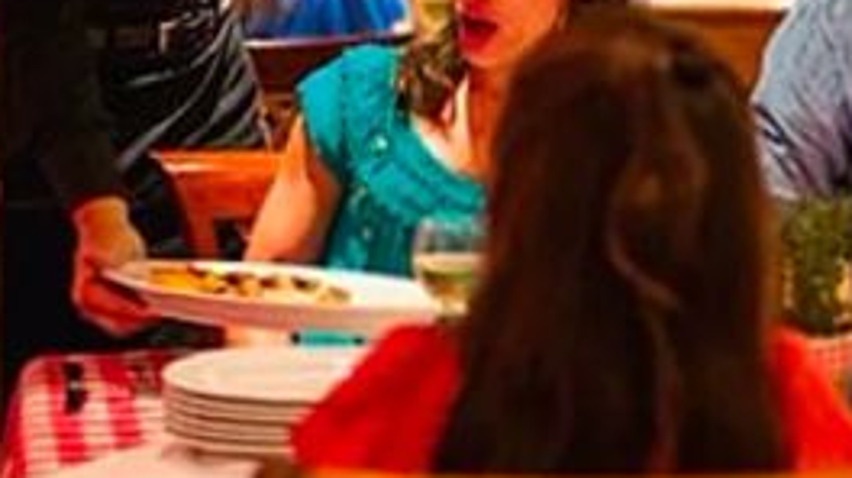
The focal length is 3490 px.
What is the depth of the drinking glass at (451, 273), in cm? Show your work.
Edges: (446, 217), (446, 317)
Actual size ≈ 8.1 cm
Size in pixels = 317 − 217 = 100 px
Distance from the camera = focal length × actual size ÷ size in pixels = 3490 × 8.1 ÷ 100 = 282.7 cm
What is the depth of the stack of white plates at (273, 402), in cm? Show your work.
Edges: (163, 368), (353, 368)
Actual size ≈ 16.3 cm
Size in pixels = 353 − 163 = 190 px
Distance from the camera = focal length × actual size ÷ size in pixels = 3490 × 16.3 ÷ 190 = 299.4 cm
